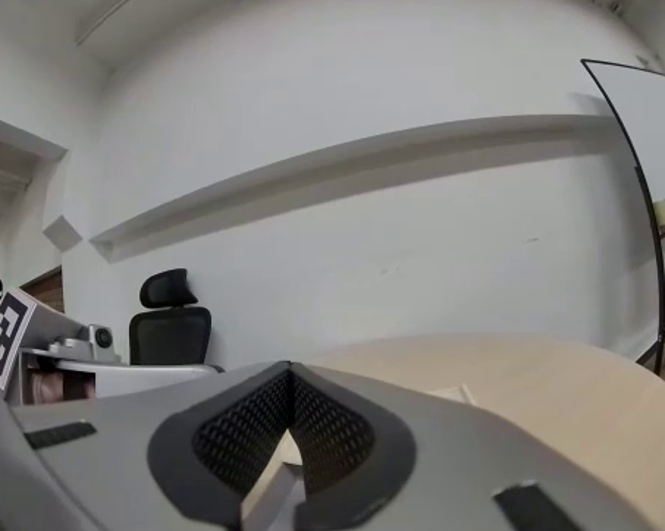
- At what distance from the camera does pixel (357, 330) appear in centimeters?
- Approx. 88.4cm
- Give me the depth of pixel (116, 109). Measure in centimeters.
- Approx. 88.3cm
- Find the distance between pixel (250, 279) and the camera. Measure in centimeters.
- Approx. 92.1cm
